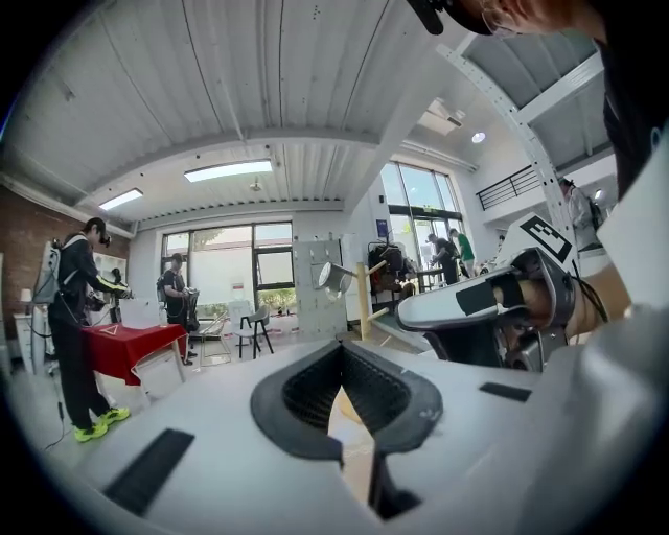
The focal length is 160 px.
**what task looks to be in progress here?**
Someone seems to be using hand-held grippers near a wooden rack with a cup on it, probably hanging the cup or taking it off.

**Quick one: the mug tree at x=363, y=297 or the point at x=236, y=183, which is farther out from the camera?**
the point at x=236, y=183

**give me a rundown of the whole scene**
A fisheye view from a gripper with black ridged fingers looks across a white-walled room with large windows and a ribbed ceiling. A wooden peg stand holding a cup is just beyond the fingers, and another gripper device is on the right. Several people are around the room, including one on the left wearing a backpack and headgear beside a red-covered table.

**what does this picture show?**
A wide fisheye shot from a gripper in a bright workspace, with a cup on a wooden stand ahead and several people working in the background.

